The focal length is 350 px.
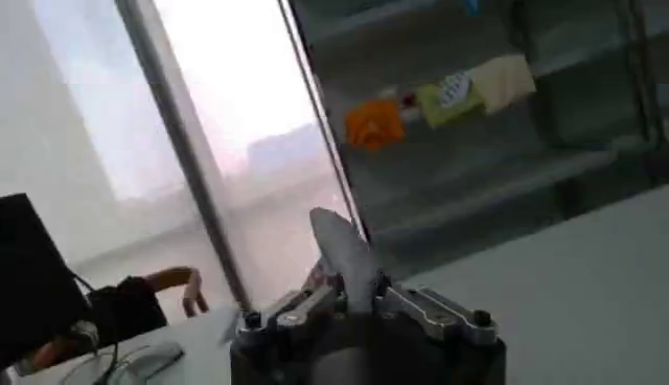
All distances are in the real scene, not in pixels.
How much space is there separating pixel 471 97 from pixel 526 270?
740mm

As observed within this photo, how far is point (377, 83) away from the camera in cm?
148.2

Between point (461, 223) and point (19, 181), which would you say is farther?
point (19, 181)

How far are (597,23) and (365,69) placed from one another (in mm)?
805

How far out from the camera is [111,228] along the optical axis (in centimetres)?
175.4

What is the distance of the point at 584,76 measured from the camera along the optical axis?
1.23 m

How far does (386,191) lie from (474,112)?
0.53m

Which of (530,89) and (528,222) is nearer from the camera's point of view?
(530,89)

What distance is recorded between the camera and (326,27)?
1117 millimetres

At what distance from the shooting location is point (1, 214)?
724mm

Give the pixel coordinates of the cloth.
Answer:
(340, 250)

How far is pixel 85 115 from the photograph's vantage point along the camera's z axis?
166.8 centimetres

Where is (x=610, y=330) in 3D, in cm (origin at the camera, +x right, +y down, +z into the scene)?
(29.7, 14.4, 36.9)

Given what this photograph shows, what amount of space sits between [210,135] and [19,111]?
3.015 ft

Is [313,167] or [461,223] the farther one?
[313,167]

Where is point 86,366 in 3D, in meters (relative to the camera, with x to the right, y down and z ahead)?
(-0.547, 0.372, 0.751)

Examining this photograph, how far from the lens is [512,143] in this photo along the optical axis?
1.52 metres

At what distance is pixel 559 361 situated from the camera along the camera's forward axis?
351mm
